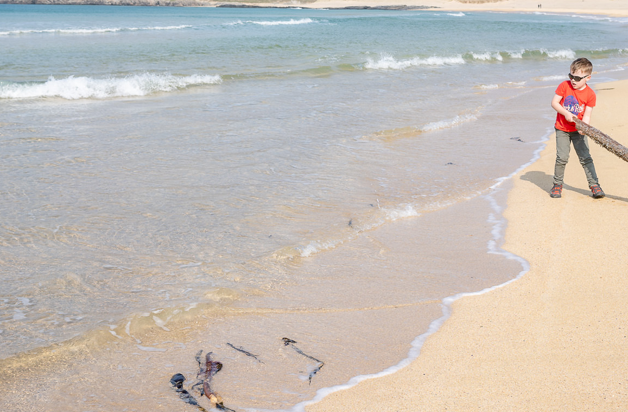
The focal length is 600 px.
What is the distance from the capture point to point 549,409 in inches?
121

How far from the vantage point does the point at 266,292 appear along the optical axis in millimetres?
4594

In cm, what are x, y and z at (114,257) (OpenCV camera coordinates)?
(-170, 43, 517)

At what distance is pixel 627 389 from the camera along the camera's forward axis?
319cm

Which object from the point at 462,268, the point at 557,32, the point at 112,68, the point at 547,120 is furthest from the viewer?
the point at 557,32

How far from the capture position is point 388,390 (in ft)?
11.0

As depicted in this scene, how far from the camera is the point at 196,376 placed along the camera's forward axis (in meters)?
3.50

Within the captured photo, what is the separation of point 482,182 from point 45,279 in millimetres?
5229

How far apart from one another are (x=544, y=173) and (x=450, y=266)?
11.9ft

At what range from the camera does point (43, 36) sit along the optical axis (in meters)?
35.2

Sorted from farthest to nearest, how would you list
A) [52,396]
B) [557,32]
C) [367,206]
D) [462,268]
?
1. [557,32]
2. [367,206]
3. [462,268]
4. [52,396]

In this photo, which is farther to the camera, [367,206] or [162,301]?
[367,206]

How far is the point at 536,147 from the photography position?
31.5ft

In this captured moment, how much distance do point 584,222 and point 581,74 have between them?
188 cm

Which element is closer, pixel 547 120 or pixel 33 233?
pixel 33 233

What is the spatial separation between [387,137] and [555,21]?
53.9 meters

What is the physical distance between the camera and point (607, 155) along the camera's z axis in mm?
8898

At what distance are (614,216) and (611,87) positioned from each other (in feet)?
35.6

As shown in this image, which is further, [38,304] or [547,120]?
[547,120]

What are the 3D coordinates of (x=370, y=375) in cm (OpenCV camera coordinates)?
(33, 96, 351)

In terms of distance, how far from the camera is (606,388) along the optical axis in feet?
10.5

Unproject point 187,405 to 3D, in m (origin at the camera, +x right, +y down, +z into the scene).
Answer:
(-0.66, 1.03, 3.23)

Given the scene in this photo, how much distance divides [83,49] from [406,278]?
2601 centimetres
